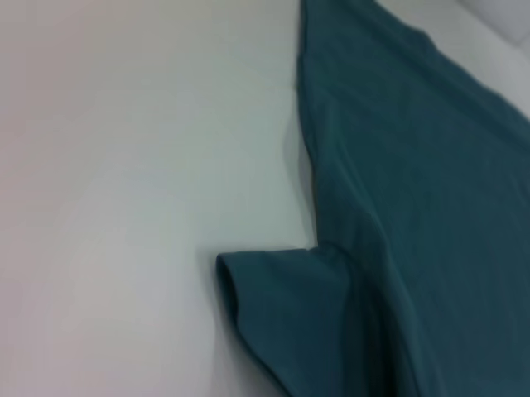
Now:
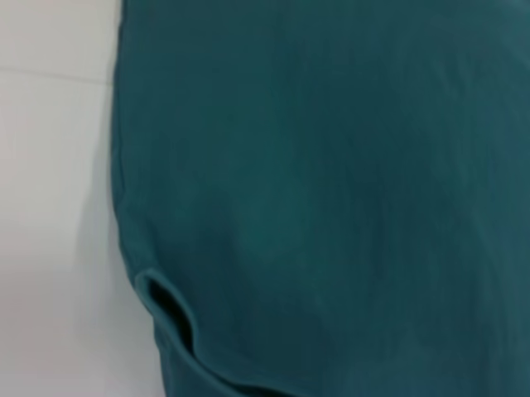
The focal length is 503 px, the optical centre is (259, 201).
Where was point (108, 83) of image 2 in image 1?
[294, 90]
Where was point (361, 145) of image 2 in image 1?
[474, 213]
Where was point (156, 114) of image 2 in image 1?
[328, 124]
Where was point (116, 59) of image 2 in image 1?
[298, 77]
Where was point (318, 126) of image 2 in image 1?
[442, 185]
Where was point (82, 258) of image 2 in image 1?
[280, 202]
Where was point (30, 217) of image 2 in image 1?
[241, 155]
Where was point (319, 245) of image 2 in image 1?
[454, 273]
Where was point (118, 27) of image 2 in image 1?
[299, 58]
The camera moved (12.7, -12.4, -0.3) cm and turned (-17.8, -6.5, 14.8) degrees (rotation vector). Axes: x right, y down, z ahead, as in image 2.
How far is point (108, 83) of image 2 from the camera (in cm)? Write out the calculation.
Same point in image 1: (294, 90)
Lens distortion: small
Corrected for the turn = (294, 90) rotated by (17.8, 6.5, -14.8) degrees = (304, -108)
Parallax in x = 304 - 108 = 196 px
Pixels from centre = 304 - 259 = 45 px
Depth = (focal length · move right - pixels from centre · move ahead) / parallax = (503 · 12.7 - 45 · (-0.3)) / 196 = (6388.1 - (-13.5)) / 196 = 6401.6 / 196 = 32.7 cm
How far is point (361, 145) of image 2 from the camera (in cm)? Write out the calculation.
Same point in image 1: (474, 213)
Lens distortion: small
Corrected for the turn = (474, 213) rotated by (17.8, 6.5, -14.8) degrees = (535, -22)
Parallax in x = 535 - 361 = 174 px
Pixels from centre = 535 - 259 = 276 px
Depth = (focal length · move right - pixels from centre · move ahead) / parallax = (503 · 12.7 - 276 · (-0.3)) / 174 = (6388.1 - (-82.8)) / 174 = 6470.9 / 174 = 37.2 cm
